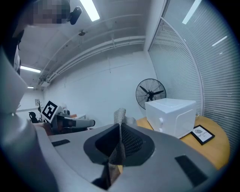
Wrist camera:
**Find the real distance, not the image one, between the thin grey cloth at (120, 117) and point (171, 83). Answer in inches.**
approximately 52.3 in

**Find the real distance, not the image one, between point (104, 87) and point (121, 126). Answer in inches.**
approximately 75.2 in

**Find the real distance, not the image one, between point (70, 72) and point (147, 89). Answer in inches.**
approximately 133.5 in

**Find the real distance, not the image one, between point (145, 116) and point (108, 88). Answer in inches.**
approximately 59.9 in

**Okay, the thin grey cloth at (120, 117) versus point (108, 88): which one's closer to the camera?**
the thin grey cloth at (120, 117)

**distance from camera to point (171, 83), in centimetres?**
approximately 89.4 cm

